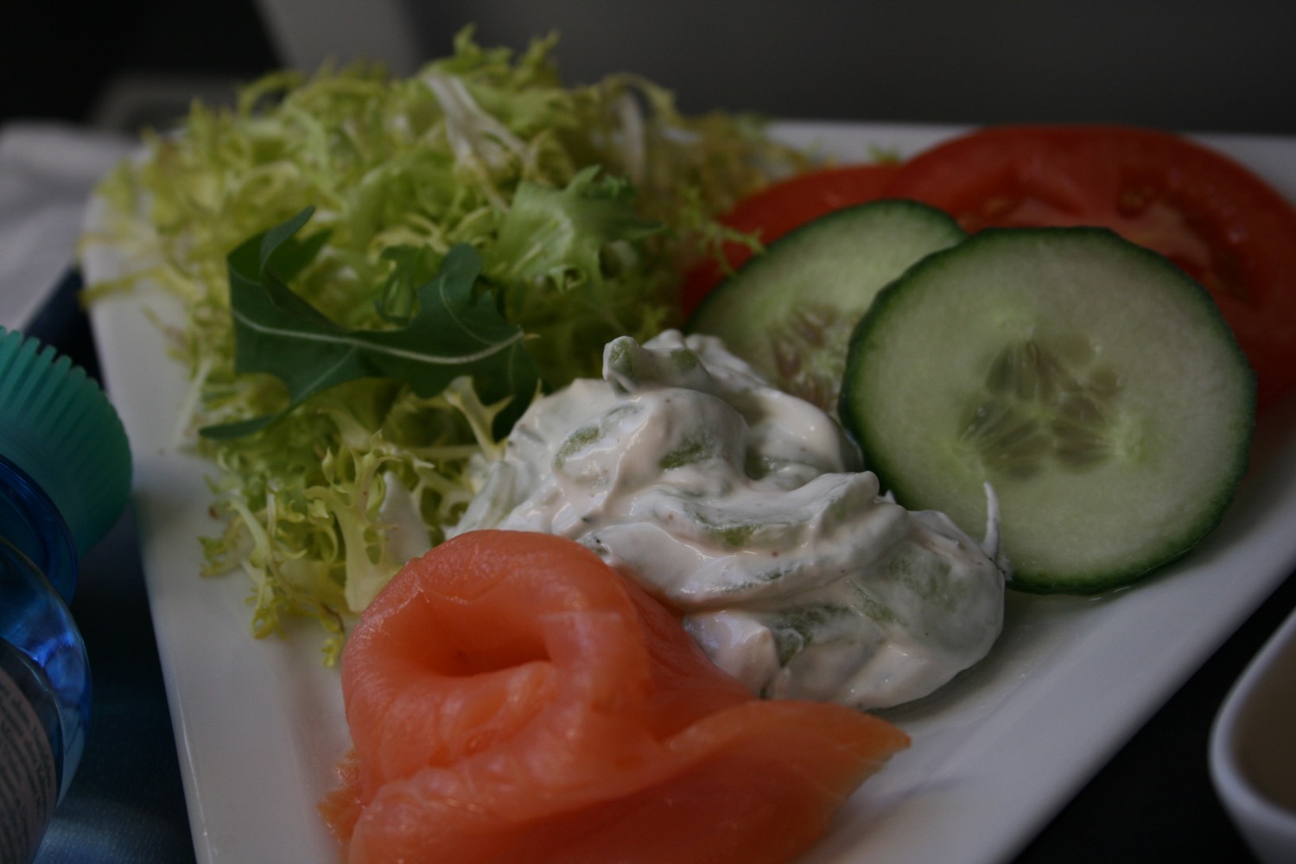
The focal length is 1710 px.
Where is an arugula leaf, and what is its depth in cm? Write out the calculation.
Position in the image: (362, 352)
Opposite edges: (232, 311), (533, 360)
Span in the image = sqrt((533 - 232)^2 + (360 - 311)^2) = 305 px
Actual span: about 3.7 cm
Distance from the camera = focal length * actual span / span in the image = 1710 * 3.7 / 305 = 20.7 cm
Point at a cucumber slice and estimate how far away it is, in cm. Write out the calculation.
Position in the image: (1054, 399)
Opposite edges: (860, 326), (1244, 469)
Span in the image = sqrt((1244 - 860)^2 + (469 - 326)^2) = 410 px
Actual span: about 4.7 cm
Distance from the camera = focal length * actual span / span in the image = 1710 * 4.7 / 410 = 19.6 cm
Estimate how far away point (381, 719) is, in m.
0.166
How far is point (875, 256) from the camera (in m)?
0.218
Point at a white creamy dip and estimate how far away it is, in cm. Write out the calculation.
Position in the image: (746, 524)
Opposite edges: (533, 404), (984, 653)
Span in the image = sqrt((984 - 533)^2 + (653 - 404)^2) = 515 px
Actual span: about 5.4 cm
Distance from the camera = focal length * actual span / span in the image = 1710 * 5.4 / 515 = 17.9 cm
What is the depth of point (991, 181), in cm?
23.6
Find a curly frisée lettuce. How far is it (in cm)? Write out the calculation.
Position in the image: (370, 258)
Opposite edges: (199, 449), (655, 87)
Span in the image = sqrt((655 - 199)^2 + (449 - 87)^2) = 582 px
Actual span: about 8.0 cm
Distance from the camera = focal length * actual span / span in the image = 1710 * 8.0 / 582 = 23.5 cm
